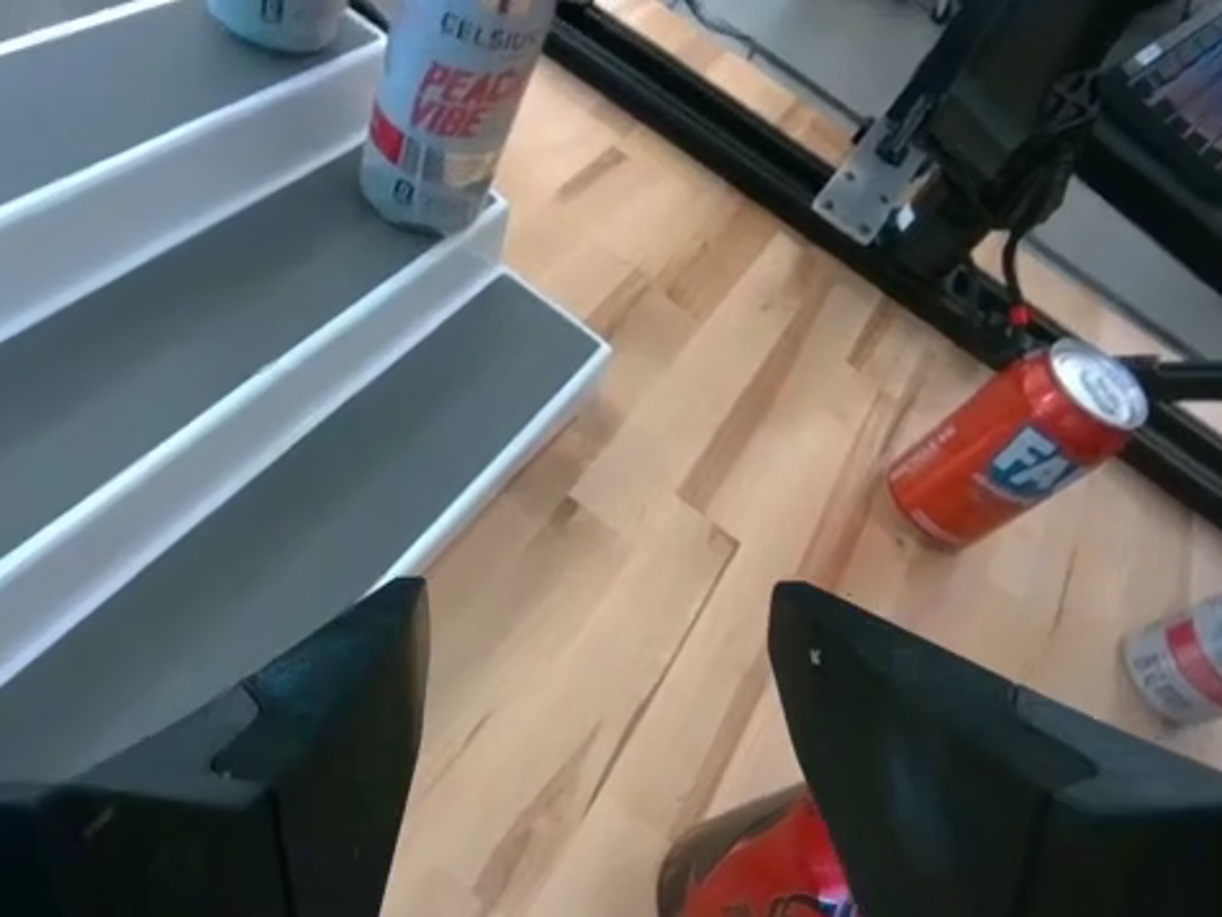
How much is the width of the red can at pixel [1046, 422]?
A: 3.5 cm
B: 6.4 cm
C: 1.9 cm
B

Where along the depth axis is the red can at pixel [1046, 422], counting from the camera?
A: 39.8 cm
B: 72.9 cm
A

